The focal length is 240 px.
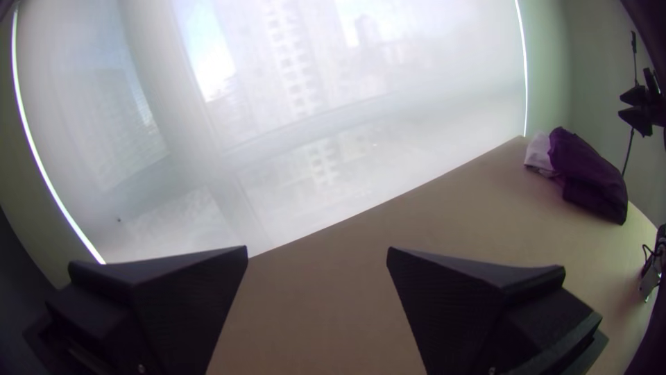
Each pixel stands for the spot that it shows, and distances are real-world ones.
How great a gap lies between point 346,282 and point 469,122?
72.8 centimetres

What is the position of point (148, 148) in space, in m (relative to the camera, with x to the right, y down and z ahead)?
(-0.417, -0.110, 0.485)

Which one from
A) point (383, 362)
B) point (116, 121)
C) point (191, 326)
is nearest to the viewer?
point (191, 326)

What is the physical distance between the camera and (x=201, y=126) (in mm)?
505

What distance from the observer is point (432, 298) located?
69mm

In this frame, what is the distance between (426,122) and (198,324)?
76.3 centimetres

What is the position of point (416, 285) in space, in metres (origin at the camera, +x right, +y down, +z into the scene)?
(0.038, 0.035, 0.080)

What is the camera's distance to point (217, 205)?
0.606 metres

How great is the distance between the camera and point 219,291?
0.079m

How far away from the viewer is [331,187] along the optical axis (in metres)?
0.682

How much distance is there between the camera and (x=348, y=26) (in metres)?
0.479

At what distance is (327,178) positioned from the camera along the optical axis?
0.663 metres

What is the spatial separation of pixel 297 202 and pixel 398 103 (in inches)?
15.86

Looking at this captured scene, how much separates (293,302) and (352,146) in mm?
424

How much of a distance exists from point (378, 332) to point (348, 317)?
59 millimetres

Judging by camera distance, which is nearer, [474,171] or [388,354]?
[388,354]

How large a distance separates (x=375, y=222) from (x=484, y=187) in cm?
30.8

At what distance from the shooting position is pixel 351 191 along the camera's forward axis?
2.290 feet

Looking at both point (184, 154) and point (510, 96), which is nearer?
point (184, 154)

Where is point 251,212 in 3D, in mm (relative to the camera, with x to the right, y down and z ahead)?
(-179, 57, 645)

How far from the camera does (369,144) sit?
65.1 cm

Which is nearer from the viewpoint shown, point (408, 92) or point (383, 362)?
point (383, 362)

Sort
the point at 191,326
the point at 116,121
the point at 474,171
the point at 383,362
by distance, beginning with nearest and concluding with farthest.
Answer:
the point at 191,326 < the point at 383,362 < the point at 116,121 < the point at 474,171
